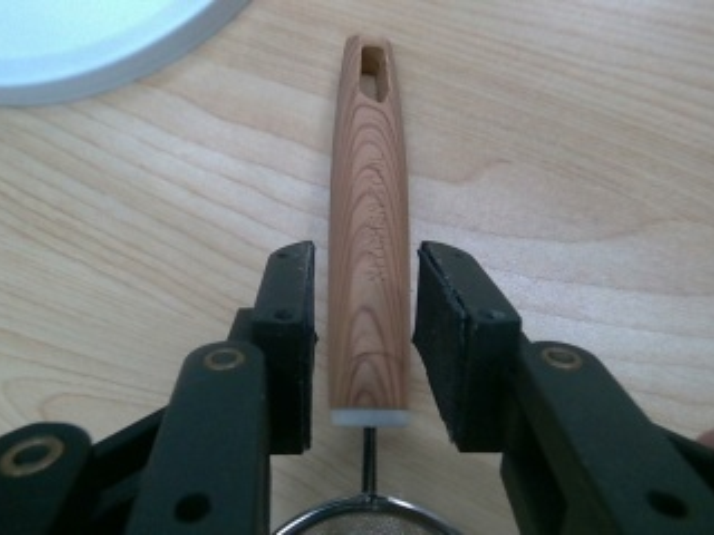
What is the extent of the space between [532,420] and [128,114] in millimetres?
166

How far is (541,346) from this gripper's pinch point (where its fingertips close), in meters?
0.045

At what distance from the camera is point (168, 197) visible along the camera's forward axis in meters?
0.163

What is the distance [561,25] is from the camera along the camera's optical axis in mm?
167

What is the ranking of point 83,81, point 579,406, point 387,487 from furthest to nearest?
point 83,81
point 387,487
point 579,406

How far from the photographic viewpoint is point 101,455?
6.0 cm

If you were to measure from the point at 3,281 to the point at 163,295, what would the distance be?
0.058m

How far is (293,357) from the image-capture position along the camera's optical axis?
75 millimetres

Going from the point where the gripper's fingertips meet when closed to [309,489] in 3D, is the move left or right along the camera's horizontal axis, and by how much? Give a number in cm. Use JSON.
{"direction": "left", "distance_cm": 1.9}

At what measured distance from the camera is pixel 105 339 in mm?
154

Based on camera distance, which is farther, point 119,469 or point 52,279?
point 52,279

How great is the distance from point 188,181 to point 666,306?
15.6 cm

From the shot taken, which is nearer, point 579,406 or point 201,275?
point 579,406

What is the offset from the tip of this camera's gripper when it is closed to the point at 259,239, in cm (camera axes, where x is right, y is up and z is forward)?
(-3.6, 1.6, 4.6)

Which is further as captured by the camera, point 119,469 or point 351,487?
point 351,487

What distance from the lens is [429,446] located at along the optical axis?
14.3 centimetres

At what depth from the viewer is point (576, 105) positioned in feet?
0.529

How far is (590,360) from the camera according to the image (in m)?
0.071

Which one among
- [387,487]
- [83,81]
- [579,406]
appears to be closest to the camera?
[579,406]

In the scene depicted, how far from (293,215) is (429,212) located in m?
0.044

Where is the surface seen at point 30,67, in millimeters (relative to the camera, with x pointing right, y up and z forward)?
(-115, 70, 164)

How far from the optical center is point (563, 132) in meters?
0.160

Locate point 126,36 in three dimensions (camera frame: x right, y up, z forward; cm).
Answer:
(-8.0, 8.1, 16.5)

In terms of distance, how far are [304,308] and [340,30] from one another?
13.0 centimetres

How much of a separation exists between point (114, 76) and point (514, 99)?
0.139 meters

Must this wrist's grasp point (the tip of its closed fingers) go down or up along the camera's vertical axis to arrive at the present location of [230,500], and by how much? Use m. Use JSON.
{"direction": "down", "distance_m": 0.017}

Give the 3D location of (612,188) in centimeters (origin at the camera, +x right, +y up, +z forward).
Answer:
(8.0, 2.5, 15.5)
